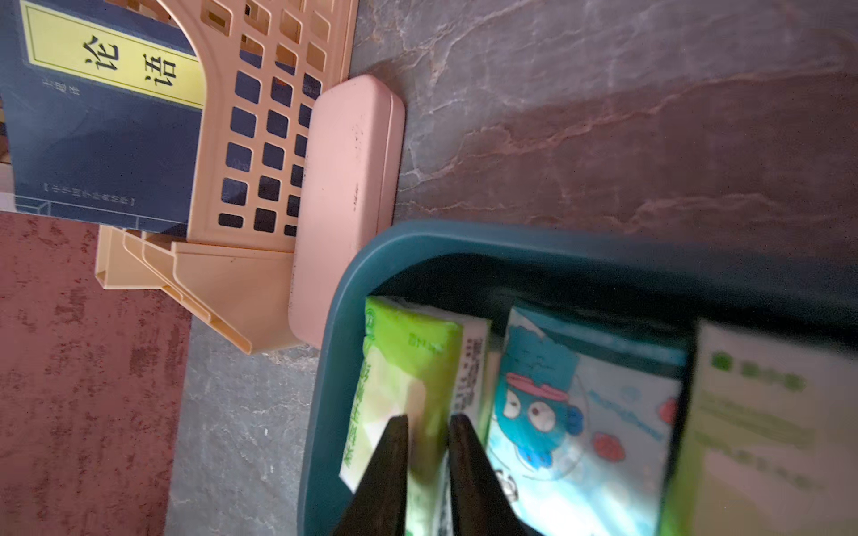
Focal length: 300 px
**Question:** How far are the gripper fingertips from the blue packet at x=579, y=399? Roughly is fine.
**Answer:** 50 millimetres

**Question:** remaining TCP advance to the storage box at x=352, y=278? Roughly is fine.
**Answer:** 43 millimetres

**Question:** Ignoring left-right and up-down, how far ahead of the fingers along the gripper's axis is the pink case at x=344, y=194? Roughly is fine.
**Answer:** 119 millimetres

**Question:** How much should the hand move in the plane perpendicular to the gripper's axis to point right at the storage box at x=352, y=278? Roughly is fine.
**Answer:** left: 29 millimetres / up: 29 millimetres

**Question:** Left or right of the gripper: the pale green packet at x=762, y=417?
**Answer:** right

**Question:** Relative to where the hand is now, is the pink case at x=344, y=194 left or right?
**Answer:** left

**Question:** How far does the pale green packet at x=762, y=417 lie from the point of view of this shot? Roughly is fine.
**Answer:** 73 millimetres

